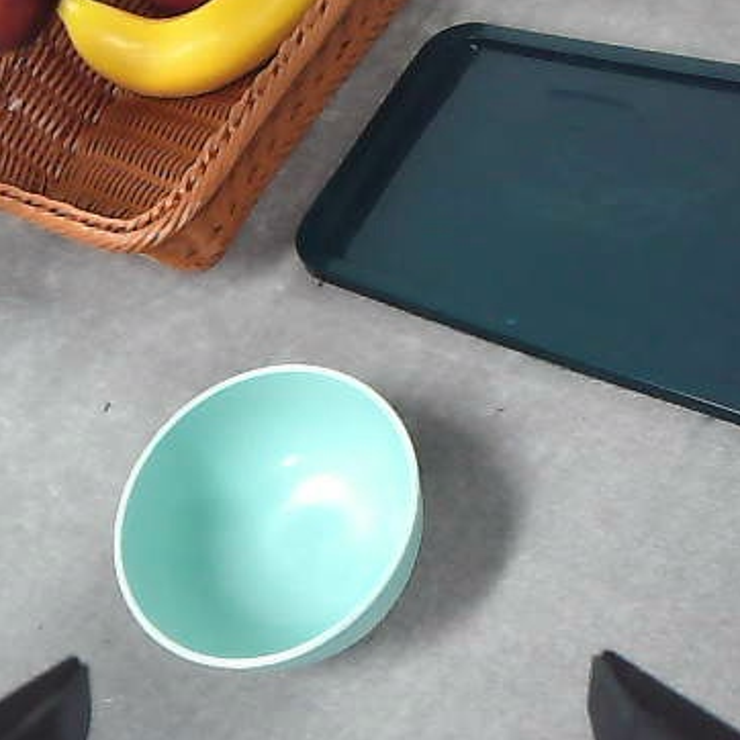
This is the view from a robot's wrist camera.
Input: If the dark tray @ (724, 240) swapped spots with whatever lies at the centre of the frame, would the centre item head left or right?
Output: Right
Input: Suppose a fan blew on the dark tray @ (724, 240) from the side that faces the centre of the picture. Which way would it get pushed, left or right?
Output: Right
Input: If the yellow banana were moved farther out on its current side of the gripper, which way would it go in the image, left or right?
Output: Left
